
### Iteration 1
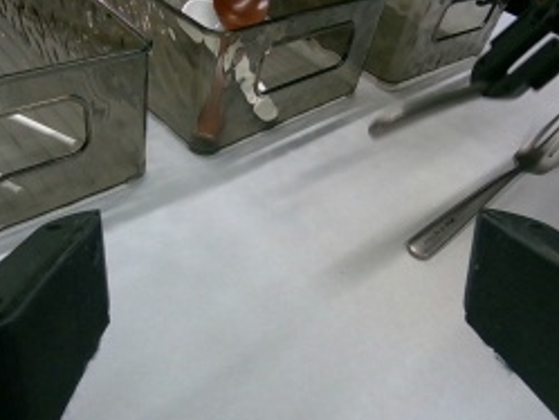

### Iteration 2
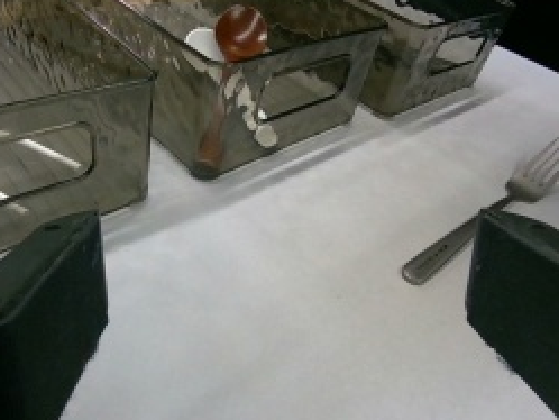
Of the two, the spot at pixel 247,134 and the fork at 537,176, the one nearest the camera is the spot at pixel 247,134.
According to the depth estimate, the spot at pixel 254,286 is 238 millimeters from the camera.
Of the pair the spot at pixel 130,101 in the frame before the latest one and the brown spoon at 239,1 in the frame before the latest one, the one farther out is the brown spoon at 239,1 in the frame before the latest one.
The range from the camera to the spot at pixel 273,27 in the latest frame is 420 millimeters.
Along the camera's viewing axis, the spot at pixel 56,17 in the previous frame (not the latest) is 272 millimeters out.
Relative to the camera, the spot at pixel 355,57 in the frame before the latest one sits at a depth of 329 millimeters.
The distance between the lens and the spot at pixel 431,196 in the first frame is 296 millimeters.
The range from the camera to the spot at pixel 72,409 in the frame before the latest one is 167 millimeters.
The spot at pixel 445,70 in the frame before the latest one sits 421 millimeters from the camera.
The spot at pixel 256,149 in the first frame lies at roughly 296 millimeters from the camera.
